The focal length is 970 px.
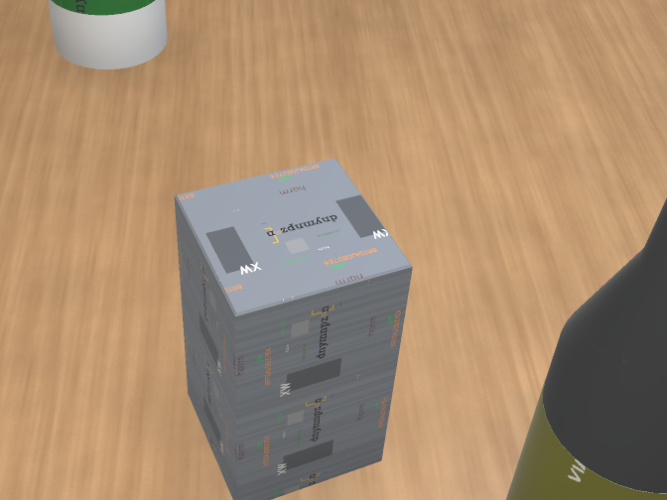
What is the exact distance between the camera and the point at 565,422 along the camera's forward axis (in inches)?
11.61

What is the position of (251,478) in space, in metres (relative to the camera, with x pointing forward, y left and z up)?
(0.393, 0.033, -0.092)

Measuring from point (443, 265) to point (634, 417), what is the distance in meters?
0.253

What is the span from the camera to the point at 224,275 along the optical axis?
336 mm

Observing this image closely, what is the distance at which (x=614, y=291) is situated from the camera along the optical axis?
278mm

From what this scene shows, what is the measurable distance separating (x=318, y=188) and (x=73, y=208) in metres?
0.214

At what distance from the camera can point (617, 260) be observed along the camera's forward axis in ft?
1.749

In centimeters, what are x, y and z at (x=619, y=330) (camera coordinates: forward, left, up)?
(27.2, -8.0, -2.3)

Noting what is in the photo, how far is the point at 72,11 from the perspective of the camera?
61.3cm

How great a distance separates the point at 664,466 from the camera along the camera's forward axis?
0.280 m

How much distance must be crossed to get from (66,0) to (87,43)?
0.030 m

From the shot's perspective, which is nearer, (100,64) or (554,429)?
(554,429)

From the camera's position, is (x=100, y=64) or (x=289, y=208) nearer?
(x=289, y=208)

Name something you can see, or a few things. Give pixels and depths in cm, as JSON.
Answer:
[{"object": "box", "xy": [290, 325], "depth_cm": 33.9}]

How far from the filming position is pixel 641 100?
25.56 inches

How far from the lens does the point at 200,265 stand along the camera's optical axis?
1.164 feet

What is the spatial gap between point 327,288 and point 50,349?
18.8cm
